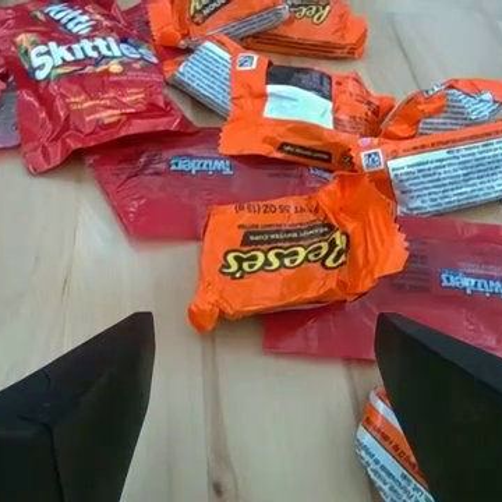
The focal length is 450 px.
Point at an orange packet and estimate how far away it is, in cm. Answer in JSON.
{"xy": [299, 251], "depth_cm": 15.6}
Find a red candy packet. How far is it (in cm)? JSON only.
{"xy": [165, 175], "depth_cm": 18.2}
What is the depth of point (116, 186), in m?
0.180
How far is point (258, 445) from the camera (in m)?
0.136
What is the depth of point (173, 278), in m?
0.165
